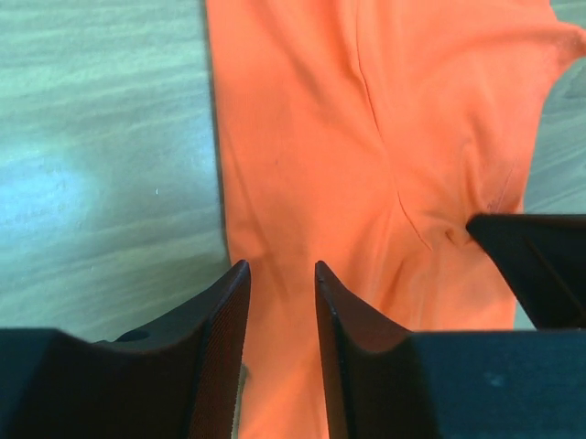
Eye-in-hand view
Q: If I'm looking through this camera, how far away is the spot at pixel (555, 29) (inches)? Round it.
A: Around 9 in
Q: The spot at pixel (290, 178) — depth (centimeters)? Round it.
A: Around 17 cm
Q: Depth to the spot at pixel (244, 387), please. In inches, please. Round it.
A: Around 7 in
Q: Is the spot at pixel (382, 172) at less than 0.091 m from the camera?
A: No
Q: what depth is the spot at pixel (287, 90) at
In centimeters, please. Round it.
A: Around 17 cm
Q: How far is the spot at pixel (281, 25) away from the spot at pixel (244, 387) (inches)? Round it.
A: Around 7 in
